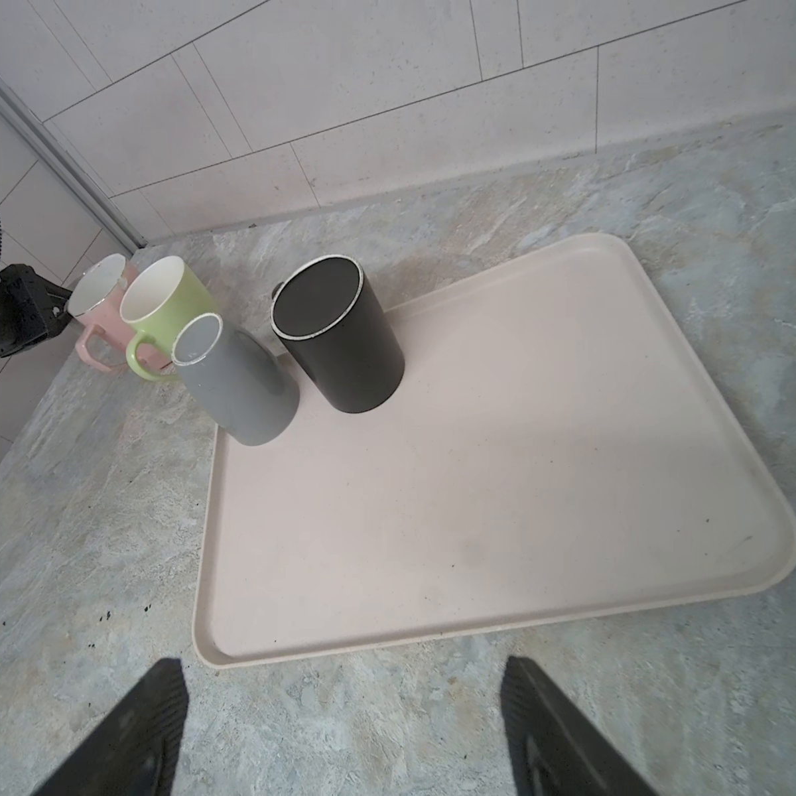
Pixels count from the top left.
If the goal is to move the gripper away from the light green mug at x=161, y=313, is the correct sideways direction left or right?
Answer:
right
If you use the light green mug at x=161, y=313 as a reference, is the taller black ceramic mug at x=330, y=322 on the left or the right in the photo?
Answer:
right
